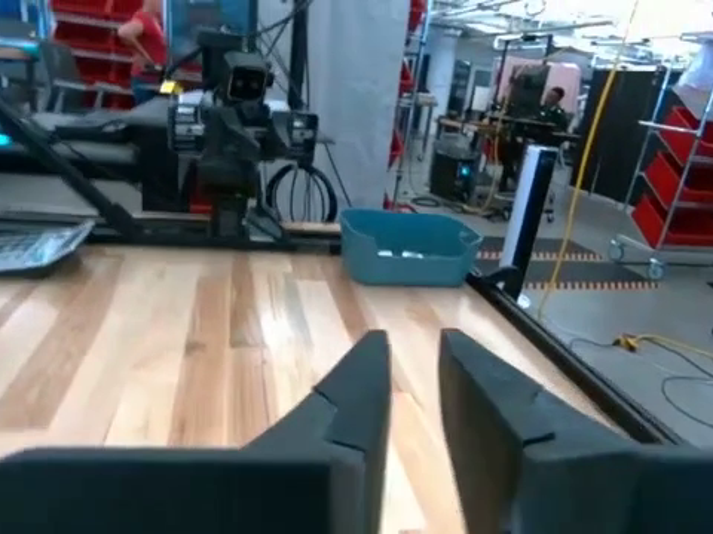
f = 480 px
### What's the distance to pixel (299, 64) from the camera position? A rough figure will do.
~147 centimeters

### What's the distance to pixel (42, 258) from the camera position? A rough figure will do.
~58 centimeters

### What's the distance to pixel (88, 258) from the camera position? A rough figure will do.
~66 centimeters

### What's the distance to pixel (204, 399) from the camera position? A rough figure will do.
~41 centimeters

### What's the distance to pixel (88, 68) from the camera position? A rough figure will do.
~454 centimeters

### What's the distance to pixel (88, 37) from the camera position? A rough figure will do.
~446 centimeters

